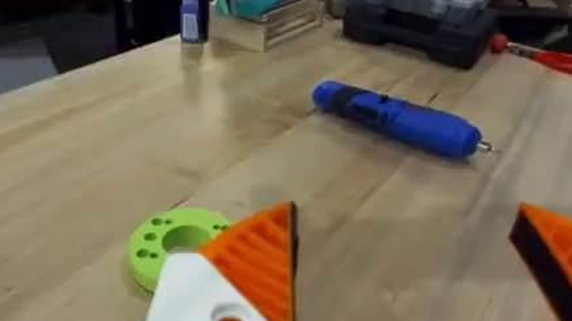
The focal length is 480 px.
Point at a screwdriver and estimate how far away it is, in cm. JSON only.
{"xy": [400, 114], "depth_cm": 55.0}
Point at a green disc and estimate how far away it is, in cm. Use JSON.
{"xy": [177, 243], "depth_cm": 40.2}
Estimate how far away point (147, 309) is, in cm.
35.4
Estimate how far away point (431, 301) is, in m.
0.382
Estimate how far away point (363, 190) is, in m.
0.492
